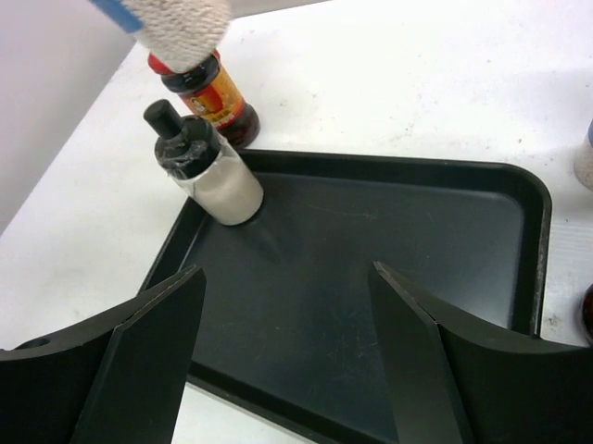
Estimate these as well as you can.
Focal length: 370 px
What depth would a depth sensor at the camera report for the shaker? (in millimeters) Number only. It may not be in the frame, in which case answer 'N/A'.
339
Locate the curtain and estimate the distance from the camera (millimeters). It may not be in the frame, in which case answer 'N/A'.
N/A
